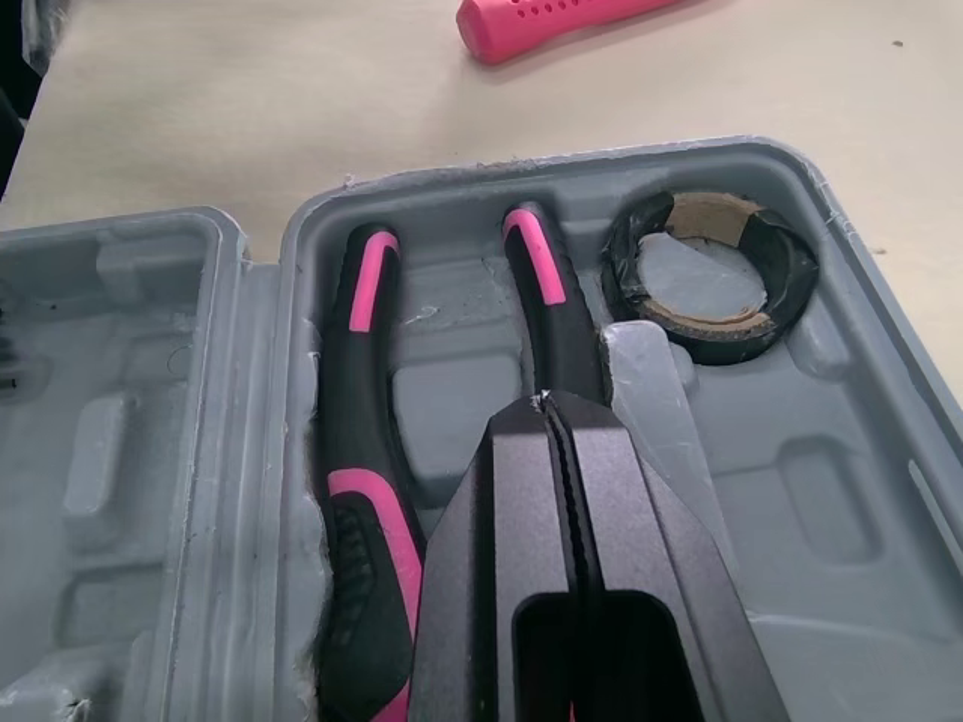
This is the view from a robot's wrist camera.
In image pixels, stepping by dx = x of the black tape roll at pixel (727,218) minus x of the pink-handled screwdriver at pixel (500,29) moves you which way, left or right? right
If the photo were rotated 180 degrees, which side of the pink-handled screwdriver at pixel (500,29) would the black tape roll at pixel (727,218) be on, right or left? left
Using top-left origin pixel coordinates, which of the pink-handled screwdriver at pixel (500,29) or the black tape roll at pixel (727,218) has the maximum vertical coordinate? the black tape roll
